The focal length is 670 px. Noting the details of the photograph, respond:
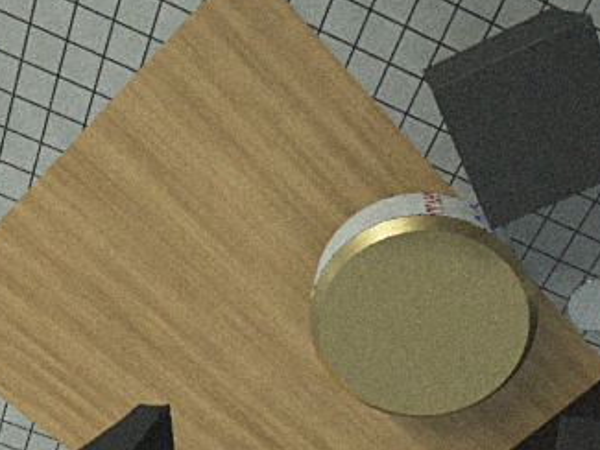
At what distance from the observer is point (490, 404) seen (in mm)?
288

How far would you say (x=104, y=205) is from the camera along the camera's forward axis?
10.87 inches

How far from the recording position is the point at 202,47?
0.823 feet

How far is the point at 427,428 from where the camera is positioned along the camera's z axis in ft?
0.971

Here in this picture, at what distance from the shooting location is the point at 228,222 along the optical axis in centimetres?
27.3

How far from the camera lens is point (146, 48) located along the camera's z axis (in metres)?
0.254

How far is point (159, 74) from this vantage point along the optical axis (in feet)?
0.840

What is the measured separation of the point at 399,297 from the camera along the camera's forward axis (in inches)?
9.34
